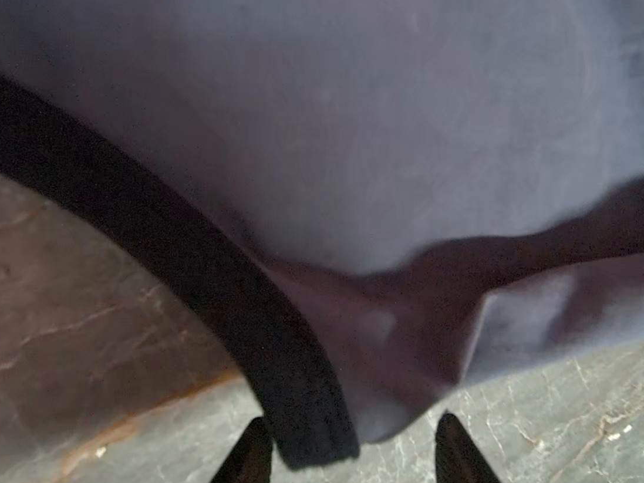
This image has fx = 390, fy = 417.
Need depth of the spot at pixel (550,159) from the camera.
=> 11.4 cm
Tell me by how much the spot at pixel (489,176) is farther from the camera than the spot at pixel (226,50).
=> 2.1 cm
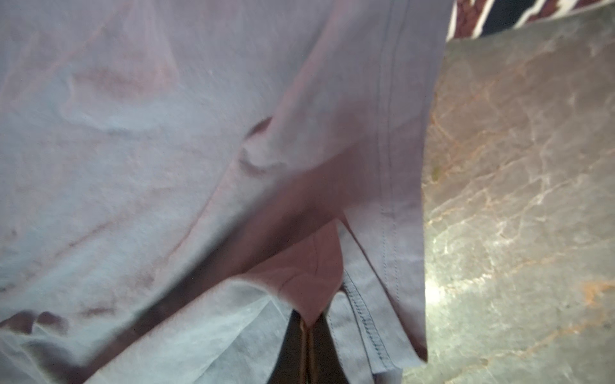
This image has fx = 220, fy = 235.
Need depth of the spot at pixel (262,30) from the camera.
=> 12.8 cm
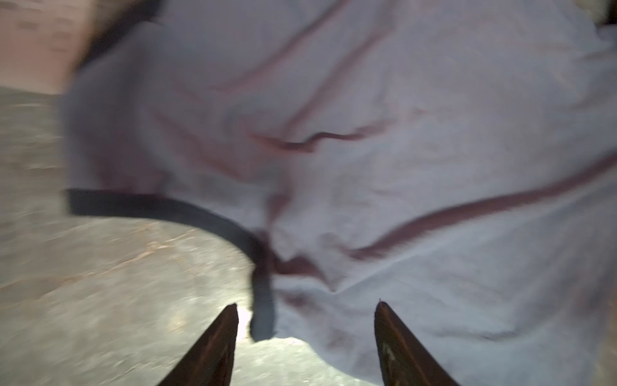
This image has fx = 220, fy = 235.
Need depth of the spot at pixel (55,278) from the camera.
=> 16.3 cm
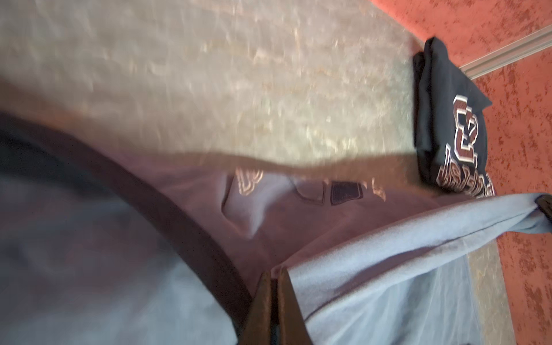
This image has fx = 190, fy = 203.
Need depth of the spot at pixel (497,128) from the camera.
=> 51.0 cm
